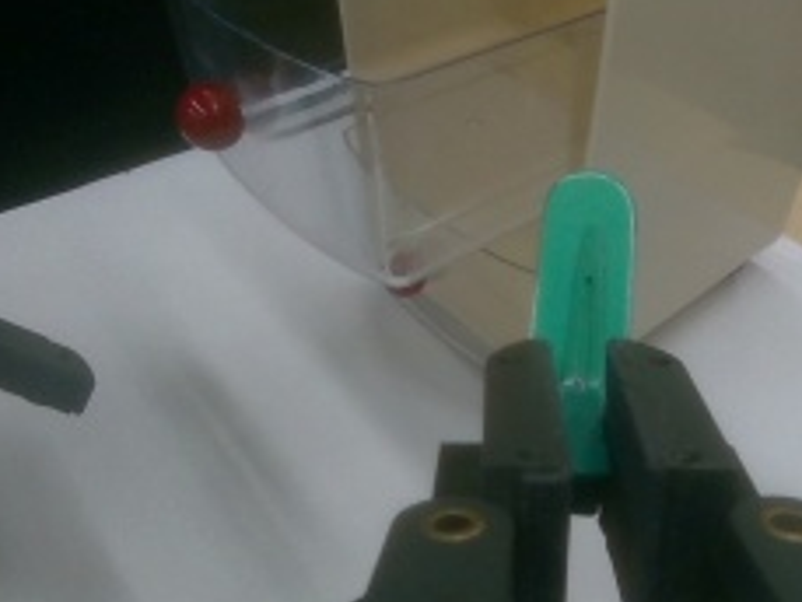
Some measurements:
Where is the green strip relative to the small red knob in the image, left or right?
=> right
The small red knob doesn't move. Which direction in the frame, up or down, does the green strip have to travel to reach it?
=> up
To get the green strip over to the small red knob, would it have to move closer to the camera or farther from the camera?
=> farther
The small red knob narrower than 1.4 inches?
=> yep
